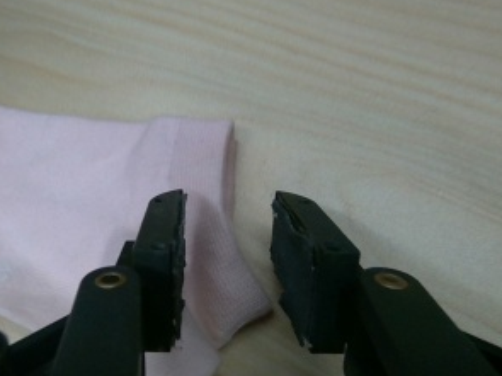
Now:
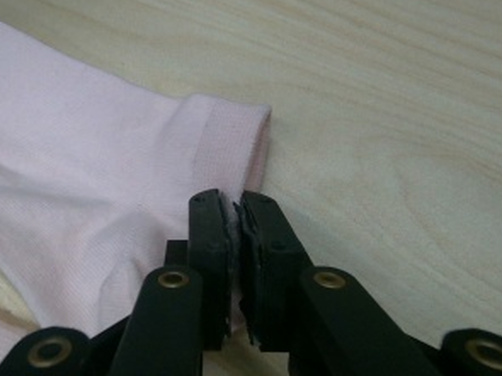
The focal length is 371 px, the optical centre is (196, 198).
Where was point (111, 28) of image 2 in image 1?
[62, 75]
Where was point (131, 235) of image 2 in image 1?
hidden
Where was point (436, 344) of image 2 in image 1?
hidden
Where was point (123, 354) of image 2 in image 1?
on the gripper
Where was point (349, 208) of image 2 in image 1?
hidden
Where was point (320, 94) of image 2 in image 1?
[264, 124]
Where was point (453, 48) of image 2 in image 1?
[387, 67]
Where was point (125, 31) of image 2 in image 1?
[75, 78]
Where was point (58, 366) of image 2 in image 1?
on the gripper
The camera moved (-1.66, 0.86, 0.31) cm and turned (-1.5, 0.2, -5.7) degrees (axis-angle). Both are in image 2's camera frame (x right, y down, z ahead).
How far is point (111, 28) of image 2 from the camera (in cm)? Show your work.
Match in image 1: (62, 75)
Lens distortion: small
Corrected for the turn = (62, 75) rotated by (1.5, -0.2, 5.7) degrees = (73, 51)
Parallax in x = 73 - 111 = -38 px
Pixels from centre = 73 - 196 = -123 px
Depth = (focal length × move right - pixels from centre × move ahead) / parallax = (371 × (-1.66) - (-123) × 0.31) / (-38) = (-615.86 - (-38.13)) / (-38) = -577.73 / (-38) = 15.2 cm
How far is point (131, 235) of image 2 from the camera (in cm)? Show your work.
Match in image 1: hidden, so can't triangulate
Depth by eye ≈ 9.6 cm
